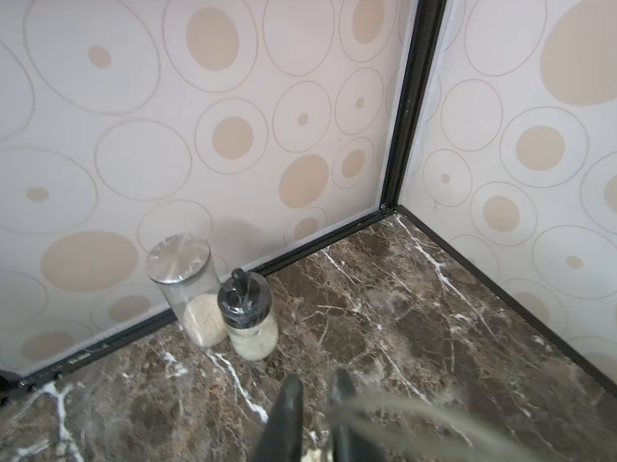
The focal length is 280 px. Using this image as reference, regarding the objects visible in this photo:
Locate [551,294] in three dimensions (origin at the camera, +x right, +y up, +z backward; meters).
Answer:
(0.376, -0.092, -0.425)

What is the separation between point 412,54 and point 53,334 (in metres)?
0.69

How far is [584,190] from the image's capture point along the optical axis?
0.35 metres

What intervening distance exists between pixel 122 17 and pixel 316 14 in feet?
0.72

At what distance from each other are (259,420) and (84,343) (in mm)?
324

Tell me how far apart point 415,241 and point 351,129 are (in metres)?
0.23

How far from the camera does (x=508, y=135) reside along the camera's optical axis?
0.40 m

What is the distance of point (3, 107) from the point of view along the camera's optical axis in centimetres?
26.2

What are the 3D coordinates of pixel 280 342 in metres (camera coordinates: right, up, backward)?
(-0.041, -0.151, -0.412)

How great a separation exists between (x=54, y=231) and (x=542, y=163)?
636 millimetres

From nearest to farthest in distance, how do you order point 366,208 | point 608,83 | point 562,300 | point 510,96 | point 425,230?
point 608,83, point 510,96, point 562,300, point 425,230, point 366,208

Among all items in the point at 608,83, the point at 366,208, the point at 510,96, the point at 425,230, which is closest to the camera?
the point at 608,83

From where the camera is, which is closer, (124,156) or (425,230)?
(124,156)

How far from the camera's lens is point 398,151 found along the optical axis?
556 millimetres

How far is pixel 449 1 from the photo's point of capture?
0.40 metres

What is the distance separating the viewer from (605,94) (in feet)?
0.99

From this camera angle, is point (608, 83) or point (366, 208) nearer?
point (608, 83)

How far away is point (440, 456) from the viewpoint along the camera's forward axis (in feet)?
1.05

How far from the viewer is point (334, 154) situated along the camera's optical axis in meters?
0.51

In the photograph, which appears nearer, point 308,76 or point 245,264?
point 308,76

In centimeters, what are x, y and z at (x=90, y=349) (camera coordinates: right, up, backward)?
(-34.4, -17.4, -45.6)

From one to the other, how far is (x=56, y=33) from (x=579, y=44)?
53.2 centimetres

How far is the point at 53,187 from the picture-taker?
318 mm
